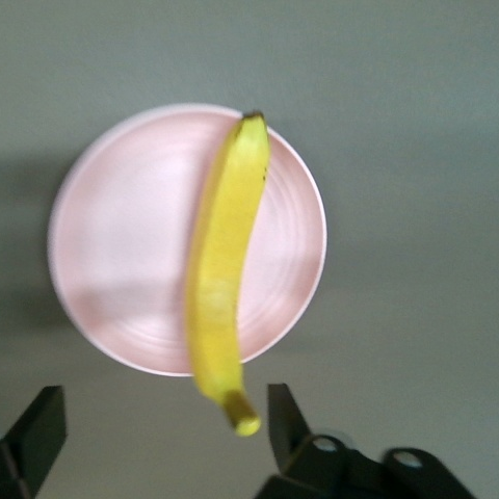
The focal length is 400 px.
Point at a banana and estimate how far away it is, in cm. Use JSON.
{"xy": [221, 270], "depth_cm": 29.3}
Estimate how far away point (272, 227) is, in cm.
30.5
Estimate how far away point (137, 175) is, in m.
0.281
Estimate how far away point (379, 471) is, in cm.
10.2
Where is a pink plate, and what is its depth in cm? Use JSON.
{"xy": [119, 240], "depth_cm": 29.0}
